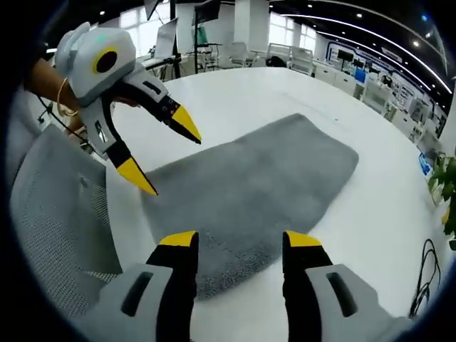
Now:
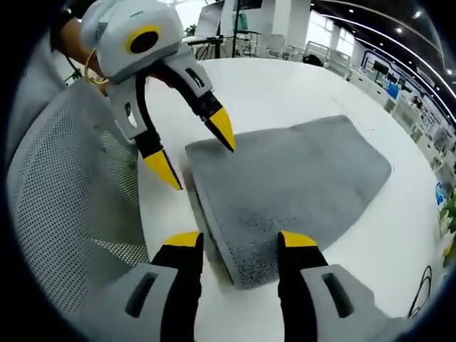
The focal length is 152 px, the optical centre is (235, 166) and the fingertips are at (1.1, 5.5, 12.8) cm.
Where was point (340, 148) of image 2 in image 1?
[296, 150]
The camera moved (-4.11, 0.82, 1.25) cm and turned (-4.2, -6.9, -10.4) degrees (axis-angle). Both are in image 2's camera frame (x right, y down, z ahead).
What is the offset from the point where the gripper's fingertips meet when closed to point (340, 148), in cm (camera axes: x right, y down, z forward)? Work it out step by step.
Same point in image 1: (296, 150)
Lens distortion: too large to triangulate
Depth ≈ 22.5 cm
Right of the camera ≈ 19.0 cm
Down from the camera ≈ -3.3 cm
From the fingertips = (right, down, depth) − fingertips = (19.0, -3.3, 22.5) − (1.1, 5.5, 12.8) = (17.9, -8.8, 9.7) cm
Would closing now pinch that exact spot? no
